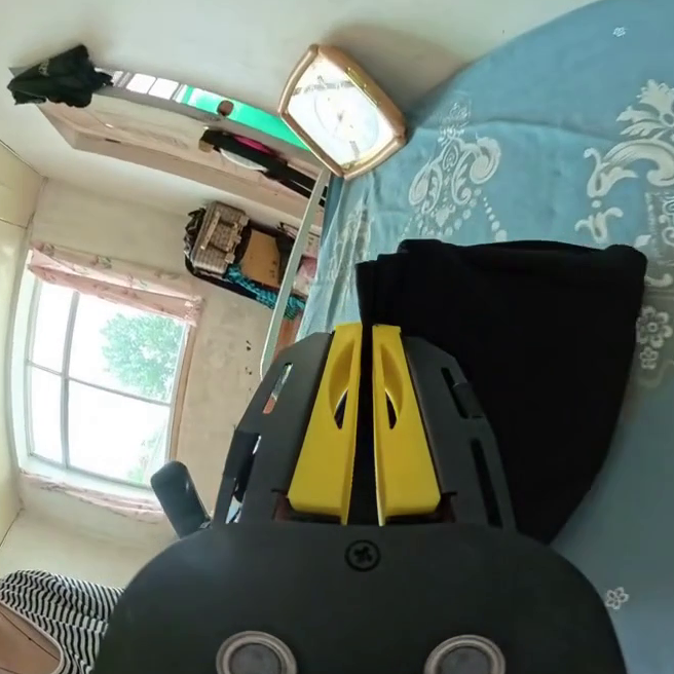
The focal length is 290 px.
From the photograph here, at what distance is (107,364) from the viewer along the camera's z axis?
3.120 meters

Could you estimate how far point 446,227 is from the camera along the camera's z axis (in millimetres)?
508

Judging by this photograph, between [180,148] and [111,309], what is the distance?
2.463m

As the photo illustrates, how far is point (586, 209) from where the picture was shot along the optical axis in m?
0.255

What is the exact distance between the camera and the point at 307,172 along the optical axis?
1.185 m

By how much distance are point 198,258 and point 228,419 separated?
2156 mm

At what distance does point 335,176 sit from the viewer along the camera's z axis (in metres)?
1.104

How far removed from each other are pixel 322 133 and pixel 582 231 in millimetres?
987

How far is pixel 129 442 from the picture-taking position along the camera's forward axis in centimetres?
336.5

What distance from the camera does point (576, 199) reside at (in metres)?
0.268

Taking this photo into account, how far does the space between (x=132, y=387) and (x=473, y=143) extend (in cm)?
426.4

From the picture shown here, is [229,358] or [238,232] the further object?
[229,358]

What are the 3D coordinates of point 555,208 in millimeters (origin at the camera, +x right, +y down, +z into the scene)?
(294, -177, 298)

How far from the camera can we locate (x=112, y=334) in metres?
3.063

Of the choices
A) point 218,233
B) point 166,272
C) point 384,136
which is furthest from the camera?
point 166,272

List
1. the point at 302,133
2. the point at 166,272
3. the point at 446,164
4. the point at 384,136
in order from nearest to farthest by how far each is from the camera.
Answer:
the point at 446,164
the point at 384,136
the point at 302,133
the point at 166,272

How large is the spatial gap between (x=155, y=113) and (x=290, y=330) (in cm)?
266.7

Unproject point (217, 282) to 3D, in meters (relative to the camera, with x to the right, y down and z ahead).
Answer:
(-1.197, -0.539, 2.721)

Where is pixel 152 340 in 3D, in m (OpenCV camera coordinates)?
(-2.326, 0.048, 3.245)

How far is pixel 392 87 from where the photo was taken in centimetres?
67.8

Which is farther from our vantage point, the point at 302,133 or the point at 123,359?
the point at 123,359

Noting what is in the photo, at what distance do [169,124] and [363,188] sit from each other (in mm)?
1035

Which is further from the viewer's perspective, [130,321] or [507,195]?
[130,321]
